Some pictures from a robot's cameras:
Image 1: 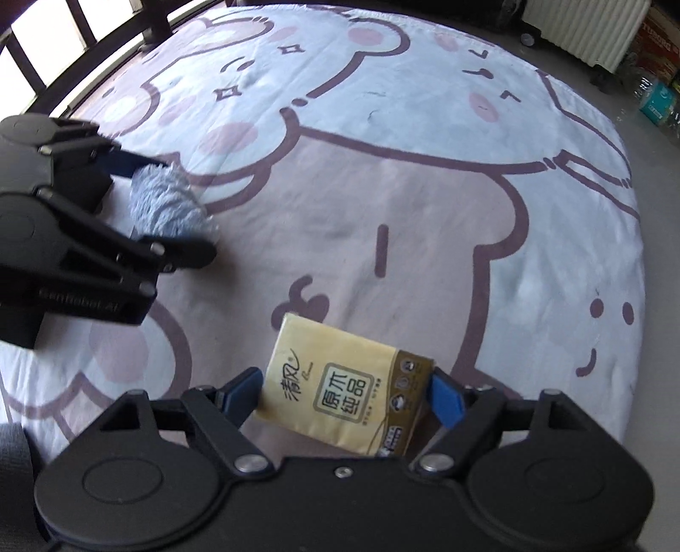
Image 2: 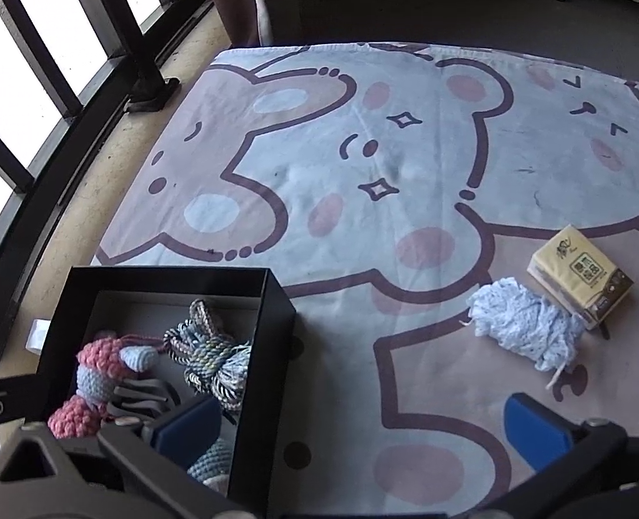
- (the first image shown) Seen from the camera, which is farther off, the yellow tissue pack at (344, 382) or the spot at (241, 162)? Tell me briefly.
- The spot at (241, 162).
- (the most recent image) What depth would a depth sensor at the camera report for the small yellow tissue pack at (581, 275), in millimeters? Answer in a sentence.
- Its depth is about 284 mm.
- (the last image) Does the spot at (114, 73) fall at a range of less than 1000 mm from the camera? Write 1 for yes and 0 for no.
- 1
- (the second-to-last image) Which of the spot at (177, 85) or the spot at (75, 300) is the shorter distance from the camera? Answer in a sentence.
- The closer one is the spot at (75, 300).
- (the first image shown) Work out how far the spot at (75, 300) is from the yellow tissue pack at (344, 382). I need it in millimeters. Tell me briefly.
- Roughly 109 mm in a straight line.
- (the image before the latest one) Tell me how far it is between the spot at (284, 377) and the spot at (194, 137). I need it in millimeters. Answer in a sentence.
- I'd say 220 mm.
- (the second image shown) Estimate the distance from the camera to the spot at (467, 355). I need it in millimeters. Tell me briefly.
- Looks like 298 mm.
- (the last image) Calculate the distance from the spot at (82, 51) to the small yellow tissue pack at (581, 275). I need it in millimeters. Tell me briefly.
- Estimated: 681 mm.
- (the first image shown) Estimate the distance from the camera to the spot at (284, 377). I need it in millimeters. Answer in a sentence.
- The camera is 124 mm from the spot at (284, 377).
